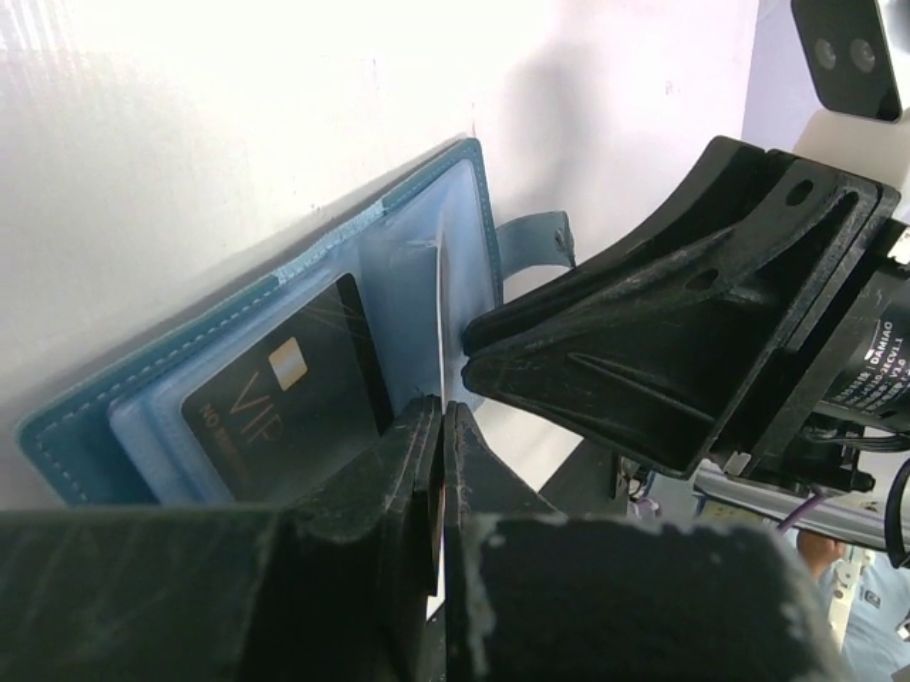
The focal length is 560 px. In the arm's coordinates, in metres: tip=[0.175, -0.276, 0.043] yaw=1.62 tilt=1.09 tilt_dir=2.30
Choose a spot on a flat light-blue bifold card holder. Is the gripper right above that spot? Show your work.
Flat light-blue bifold card holder: pixel (86, 428)
Spot straight below the gripper: (370, 385)
Offset right in the image ≈ -0.072 m
Offset up in the image ≈ 0.014 m (measured parallel to the ground, though from here the point appears below the landing spot)
Image right, in the arm's axes = (cos(yaw), sin(yaw)) = (cos(1.62), sin(1.62)) = (-0.049, 0.999)
Image up, in the arm's axes = (-sin(yaw), cos(yaw)) = (-0.999, -0.049)
Move = offset right × image right + offset up × image up = -0.072 × (-0.049, 0.999) + 0.014 × (-0.999, -0.049) = (-0.010, -0.073) m
New position = tip + move = (0.175, -0.276) + (-0.010, -0.073) = (0.165, -0.349) m
Length of the move = √((-0.010)² + (-0.073)²) = 0.074 m
Lined up (within 0.02 m)? 0.074 ≥ 0.02, so no
